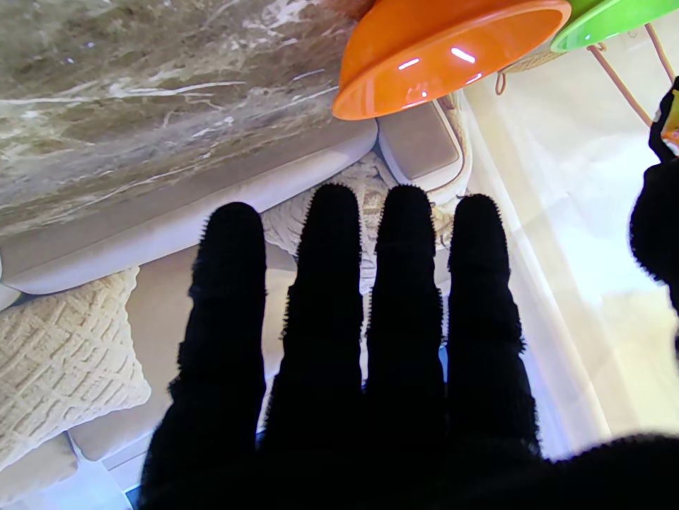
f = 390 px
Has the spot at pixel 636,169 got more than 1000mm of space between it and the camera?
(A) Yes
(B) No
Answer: B
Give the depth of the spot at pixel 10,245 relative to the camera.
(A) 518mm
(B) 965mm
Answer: A
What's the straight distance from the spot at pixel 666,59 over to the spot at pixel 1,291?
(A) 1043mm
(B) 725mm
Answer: A
